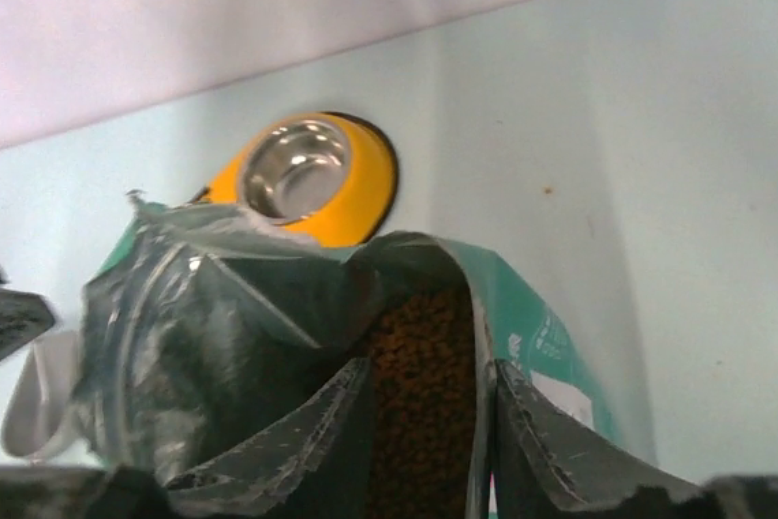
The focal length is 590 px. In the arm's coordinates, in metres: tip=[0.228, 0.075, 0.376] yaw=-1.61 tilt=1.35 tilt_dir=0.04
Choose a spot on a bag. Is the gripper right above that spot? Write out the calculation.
Bag: pixel (232, 312)
Spot straight below the gripper: (439, 381)
Offset right in the picture ≈ -0.070 m
Offset up in the picture ≈ 0.030 m
Picture right, in the arm's axes = (cos(yaw), sin(yaw)) = (cos(-1.61), sin(-1.61)) = (-0.039, -0.999)
Picture up, in the arm's axes = (-sin(yaw), cos(yaw)) = (0.999, -0.039)
Move = offset right * picture right + offset up * picture up = -0.070 * (-0.039, -0.999) + 0.030 * (0.999, -0.039) = (0.033, 0.069) m
Target = tip + move = (0.228, 0.075) + (0.033, 0.069) = (0.261, 0.144) m
Distance to move = sqrt(0.033^2 + 0.069^2) = 0.076 m
Lined up (within 0.02 m)? 0.076 >= 0.02, so no
